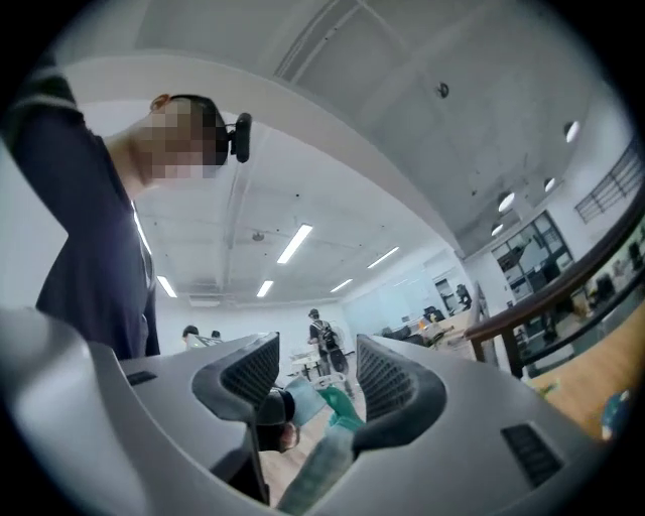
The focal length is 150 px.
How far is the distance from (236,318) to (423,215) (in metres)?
6.281

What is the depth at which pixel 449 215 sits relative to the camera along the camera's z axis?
3.773 m

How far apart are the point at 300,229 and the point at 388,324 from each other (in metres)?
4.523

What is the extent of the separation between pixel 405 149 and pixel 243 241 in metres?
3.808

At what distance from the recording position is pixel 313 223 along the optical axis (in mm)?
3497

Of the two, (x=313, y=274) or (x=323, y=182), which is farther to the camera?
(x=313, y=274)

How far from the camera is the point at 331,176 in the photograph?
257.0 cm

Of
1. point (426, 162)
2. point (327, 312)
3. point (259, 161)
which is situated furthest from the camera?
point (327, 312)

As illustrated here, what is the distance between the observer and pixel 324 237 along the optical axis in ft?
13.283

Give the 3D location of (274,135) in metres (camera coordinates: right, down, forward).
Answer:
(-0.625, -1.762, 1.739)

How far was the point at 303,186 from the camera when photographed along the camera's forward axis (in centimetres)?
262.4

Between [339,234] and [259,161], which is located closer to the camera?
[259,161]

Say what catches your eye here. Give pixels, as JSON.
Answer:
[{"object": "pouch", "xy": [337, 404]}]

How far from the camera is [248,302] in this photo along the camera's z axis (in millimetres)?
5502

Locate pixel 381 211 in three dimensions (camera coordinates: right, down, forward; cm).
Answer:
(160.3, -128.1, 365.6)

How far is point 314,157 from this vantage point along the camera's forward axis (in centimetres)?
218.9

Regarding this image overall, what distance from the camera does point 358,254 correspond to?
5.275 m

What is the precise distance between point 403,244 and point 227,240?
5.558 meters
